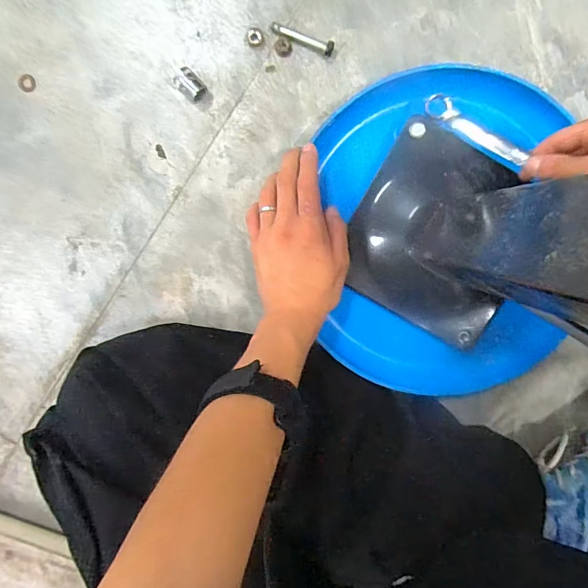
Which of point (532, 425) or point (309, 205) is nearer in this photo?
point (309, 205)

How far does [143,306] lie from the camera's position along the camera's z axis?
0.435 m

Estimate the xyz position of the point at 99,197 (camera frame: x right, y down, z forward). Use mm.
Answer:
(-193, -96, 422)

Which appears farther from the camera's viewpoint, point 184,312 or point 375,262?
point 184,312

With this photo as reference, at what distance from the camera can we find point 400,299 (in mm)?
409

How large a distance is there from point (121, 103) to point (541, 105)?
0.384 meters

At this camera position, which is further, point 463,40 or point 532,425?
point 532,425

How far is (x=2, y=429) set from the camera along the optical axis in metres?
0.456

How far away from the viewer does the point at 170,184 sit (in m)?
0.418

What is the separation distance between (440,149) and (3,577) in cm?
62.8

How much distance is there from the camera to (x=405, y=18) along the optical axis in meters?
0.390

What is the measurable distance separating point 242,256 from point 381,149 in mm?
169

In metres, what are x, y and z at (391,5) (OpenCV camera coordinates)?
(0.089, -0.264, 0.389)

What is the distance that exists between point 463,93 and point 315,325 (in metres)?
0.250

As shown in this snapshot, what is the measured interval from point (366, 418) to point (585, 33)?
402 millimetres

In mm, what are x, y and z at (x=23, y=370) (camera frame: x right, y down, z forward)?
(-285, 80, 447)

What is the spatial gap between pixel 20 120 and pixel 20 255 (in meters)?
0.131

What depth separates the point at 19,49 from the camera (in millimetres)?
404

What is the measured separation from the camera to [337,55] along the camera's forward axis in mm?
395

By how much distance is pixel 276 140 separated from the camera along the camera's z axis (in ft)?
1.344

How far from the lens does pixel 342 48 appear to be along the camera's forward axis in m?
0.396
